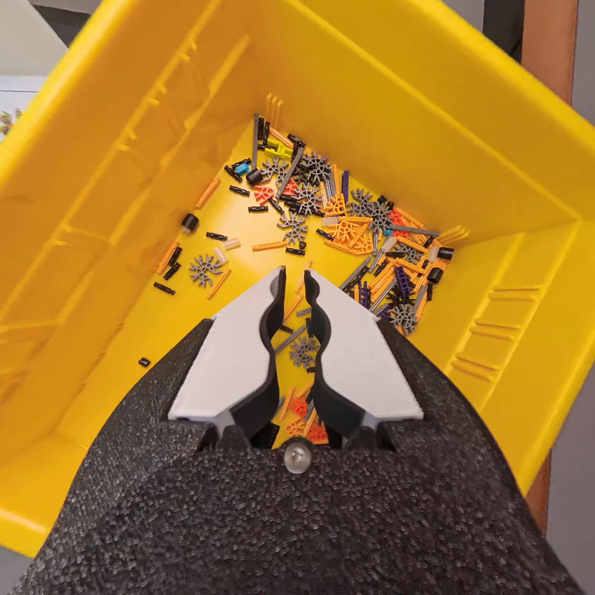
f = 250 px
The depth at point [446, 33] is 9.3 cm.
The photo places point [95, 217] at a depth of 11.0 cm.
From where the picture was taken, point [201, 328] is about 9.1 cm away.
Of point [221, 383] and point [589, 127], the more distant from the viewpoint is point [589, 127].
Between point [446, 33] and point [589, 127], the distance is 6.8 cm.
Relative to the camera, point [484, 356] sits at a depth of 13.3 cm.
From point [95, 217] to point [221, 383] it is 9.8 cm.
